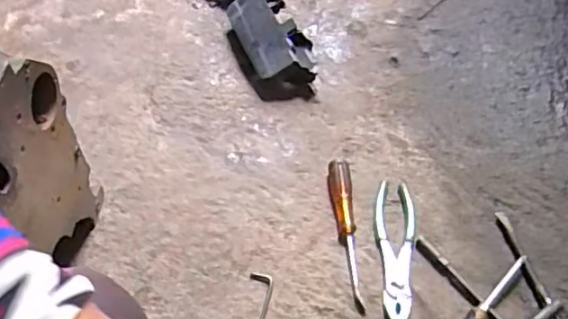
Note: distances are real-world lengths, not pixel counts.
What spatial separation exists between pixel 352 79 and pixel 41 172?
530 mm

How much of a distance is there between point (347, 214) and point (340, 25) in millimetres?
374

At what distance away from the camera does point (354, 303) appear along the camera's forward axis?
0.74 meters

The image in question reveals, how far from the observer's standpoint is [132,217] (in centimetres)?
77.3

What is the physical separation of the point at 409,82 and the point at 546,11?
0.29 meters

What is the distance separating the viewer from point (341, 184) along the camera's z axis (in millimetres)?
812

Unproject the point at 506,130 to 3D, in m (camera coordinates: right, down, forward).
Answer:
(0.325, -0.042, 0.905)

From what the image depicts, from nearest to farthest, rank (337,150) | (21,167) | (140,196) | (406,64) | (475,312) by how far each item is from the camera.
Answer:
(21,167)
(475,312)
(140,196)
(337,150)
(406,64)

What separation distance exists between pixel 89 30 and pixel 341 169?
0.51 metres

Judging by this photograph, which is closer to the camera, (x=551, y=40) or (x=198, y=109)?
(x=198, y=109)

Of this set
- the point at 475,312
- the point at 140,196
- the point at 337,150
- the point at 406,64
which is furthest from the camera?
the point at 406,64

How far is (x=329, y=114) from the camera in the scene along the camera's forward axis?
2.978ft

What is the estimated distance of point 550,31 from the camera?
1020 mm

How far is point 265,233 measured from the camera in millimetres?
779

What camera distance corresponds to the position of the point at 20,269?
0.857 ft

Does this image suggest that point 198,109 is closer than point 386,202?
No

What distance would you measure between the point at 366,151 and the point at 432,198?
113 mm

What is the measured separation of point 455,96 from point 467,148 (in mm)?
97

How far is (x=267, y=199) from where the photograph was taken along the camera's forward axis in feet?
2.65

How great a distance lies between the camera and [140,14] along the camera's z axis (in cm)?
103.2

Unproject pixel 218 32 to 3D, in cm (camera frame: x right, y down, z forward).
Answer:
(-11.2, -21.5, 100.4)

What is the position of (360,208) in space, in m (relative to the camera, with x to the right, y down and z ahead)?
(0.102, 0.067, 0.812)
